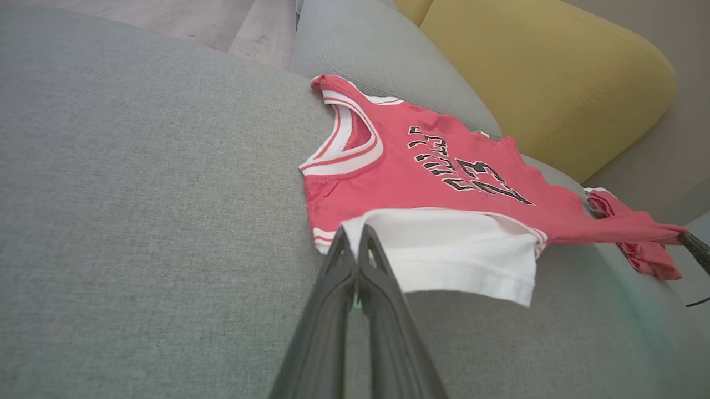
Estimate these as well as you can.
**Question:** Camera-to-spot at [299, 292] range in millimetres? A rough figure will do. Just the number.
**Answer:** 168

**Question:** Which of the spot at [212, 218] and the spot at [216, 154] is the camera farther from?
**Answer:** spot at [216, 154]

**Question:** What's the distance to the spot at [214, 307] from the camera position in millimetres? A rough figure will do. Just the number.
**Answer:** 145

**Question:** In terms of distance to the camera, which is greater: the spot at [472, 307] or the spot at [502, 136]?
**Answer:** spot at [502, 136]

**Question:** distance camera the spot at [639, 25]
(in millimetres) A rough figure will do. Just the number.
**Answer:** 780

